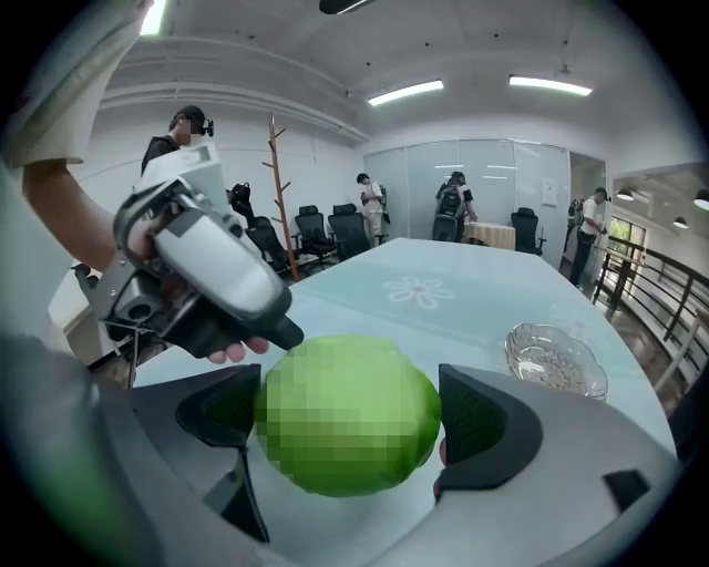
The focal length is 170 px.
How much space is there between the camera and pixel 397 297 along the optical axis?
34.5cm

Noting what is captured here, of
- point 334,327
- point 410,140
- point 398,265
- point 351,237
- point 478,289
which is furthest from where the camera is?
point 410,140

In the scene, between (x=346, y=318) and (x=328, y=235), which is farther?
(x=328, y=235)

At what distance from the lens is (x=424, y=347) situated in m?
0.211

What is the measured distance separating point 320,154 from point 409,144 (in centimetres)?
183.2

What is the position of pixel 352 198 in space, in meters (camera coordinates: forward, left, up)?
(3.671, -0.010, 1.947)

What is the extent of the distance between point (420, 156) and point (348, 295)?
12.461 feet

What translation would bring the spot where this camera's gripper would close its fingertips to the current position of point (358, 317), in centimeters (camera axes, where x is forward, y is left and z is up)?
(18.4, -1.7, -0.9)

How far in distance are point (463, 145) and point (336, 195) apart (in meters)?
2.735

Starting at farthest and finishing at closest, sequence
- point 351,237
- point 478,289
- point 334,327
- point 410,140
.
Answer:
point 410,140
point 351,237
point 478,289
point 334,327

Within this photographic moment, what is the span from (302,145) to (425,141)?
94.27 inches

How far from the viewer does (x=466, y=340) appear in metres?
0.208

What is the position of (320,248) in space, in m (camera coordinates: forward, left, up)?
(2.560, 0.495, 0.524)

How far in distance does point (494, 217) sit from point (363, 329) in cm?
366.8

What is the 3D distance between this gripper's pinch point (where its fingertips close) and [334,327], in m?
0.168

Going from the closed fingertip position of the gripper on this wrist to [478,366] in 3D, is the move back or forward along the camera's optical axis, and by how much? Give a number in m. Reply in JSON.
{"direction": "forward", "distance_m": 0.059}

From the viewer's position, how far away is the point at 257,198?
220.0 cm

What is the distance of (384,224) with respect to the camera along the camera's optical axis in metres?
3.662

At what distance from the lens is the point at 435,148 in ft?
8.440

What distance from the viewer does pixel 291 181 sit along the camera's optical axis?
253.8 cm

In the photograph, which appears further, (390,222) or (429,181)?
(390,222)

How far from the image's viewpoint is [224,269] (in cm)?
6.4

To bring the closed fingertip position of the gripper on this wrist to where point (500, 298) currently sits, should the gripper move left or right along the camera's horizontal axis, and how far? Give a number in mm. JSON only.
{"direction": "right", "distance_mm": 326}

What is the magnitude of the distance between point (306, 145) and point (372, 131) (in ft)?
5.496

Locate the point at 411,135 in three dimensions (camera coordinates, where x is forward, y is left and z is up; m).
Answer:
(2.687, -1.215, 3.015)

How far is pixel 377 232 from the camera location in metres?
3.409
